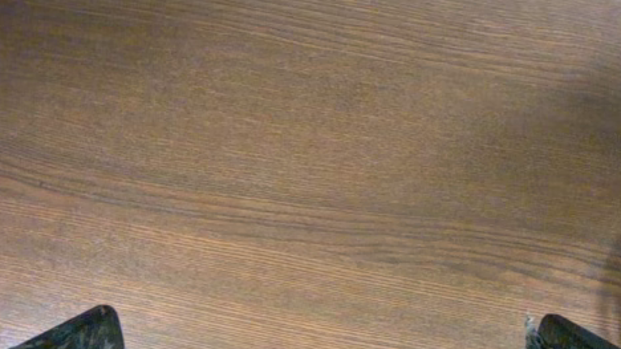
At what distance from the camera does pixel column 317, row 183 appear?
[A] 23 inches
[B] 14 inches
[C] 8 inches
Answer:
[B] 14 inches
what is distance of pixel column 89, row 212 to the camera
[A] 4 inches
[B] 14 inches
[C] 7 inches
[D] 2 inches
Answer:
[B] 14 inches
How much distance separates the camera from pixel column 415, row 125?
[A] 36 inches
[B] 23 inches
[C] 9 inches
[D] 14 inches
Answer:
[D] 14 inches
